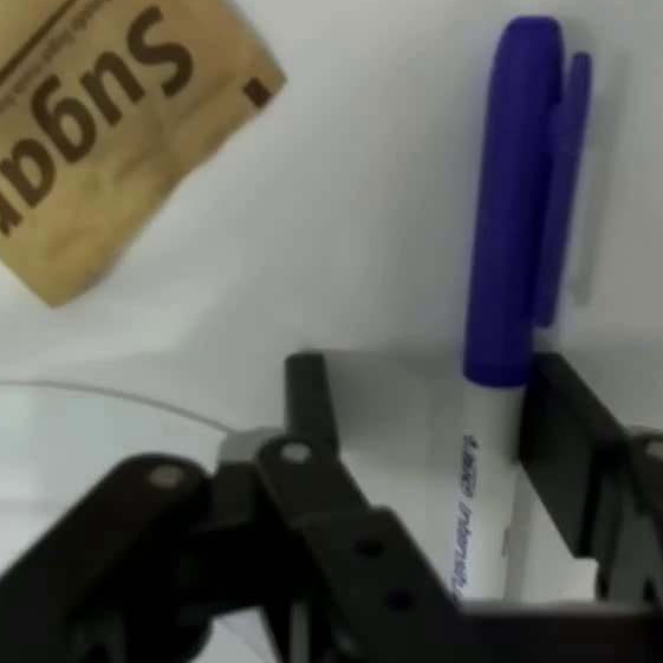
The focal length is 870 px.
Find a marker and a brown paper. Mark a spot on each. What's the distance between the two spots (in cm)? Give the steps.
Marker: at (535, 104), depth: about 14.4 cm
Brown paper: at (90, 75), depth: about 14.9 cm
Gap across the image: about 7.5 cm
Depth gap = 14.9 - 14.4 = 0.5 cm
Straight-line distance = sqrt(gap across the image^2 + depth gap^2) = sqrt(7.5^2 + 0.5^2) = 7.5 cm
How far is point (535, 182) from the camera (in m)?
0.148
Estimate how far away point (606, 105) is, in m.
0.151
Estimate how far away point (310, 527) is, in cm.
10.0
